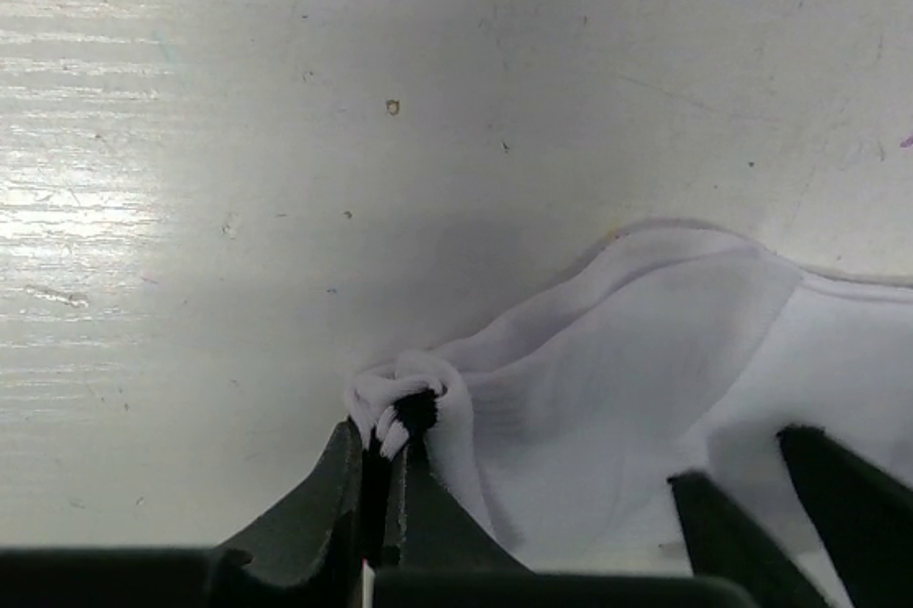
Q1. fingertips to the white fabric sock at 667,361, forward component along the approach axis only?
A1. 25 mm

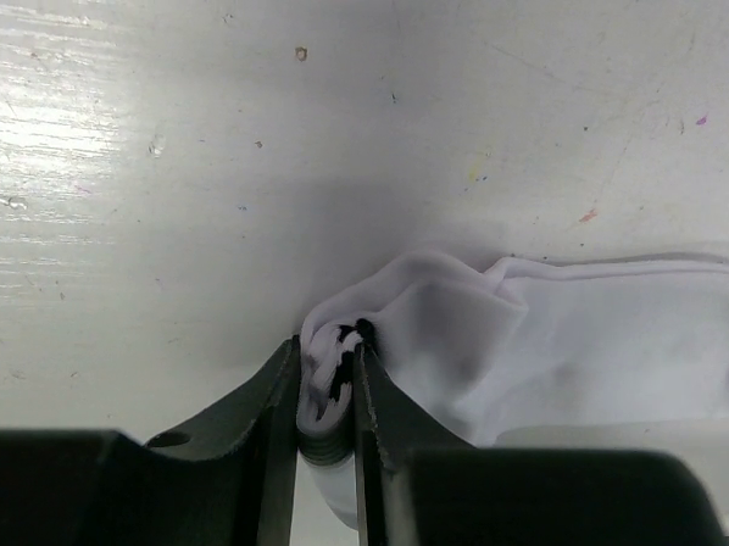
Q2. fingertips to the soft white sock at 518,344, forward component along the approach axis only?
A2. 20 mm

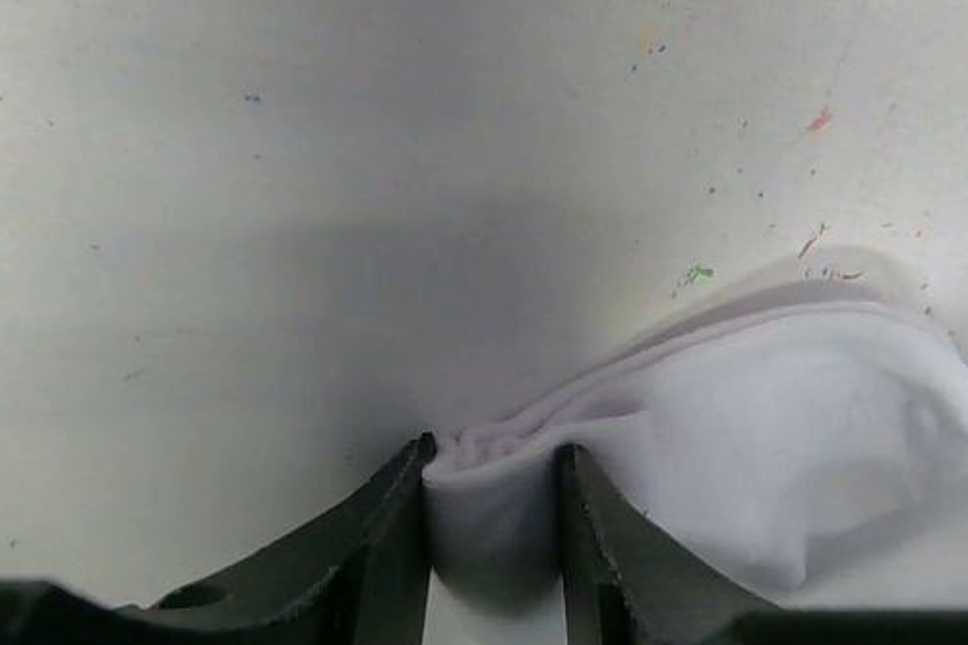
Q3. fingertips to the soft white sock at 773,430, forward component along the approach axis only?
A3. 31 mm

